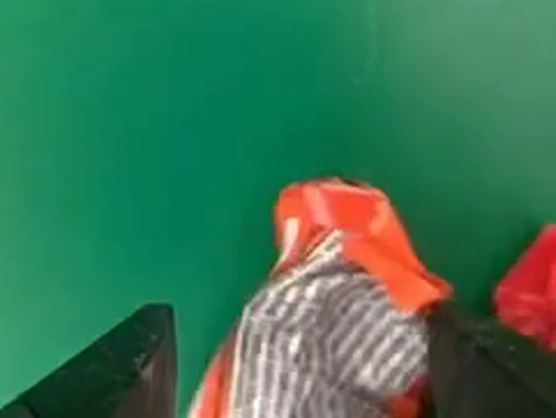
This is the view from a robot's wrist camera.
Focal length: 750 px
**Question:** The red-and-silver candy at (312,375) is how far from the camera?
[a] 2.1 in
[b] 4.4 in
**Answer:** [b]

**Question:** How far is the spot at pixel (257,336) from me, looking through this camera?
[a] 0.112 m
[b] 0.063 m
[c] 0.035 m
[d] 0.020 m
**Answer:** [a]

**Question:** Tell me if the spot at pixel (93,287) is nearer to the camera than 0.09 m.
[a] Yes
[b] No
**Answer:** [b]

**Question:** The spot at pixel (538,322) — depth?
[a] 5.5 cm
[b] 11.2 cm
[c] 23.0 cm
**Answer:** [b]

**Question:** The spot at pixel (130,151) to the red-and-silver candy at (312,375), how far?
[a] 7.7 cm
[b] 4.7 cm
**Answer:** [b]

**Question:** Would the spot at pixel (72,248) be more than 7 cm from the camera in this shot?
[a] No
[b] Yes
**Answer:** [b]

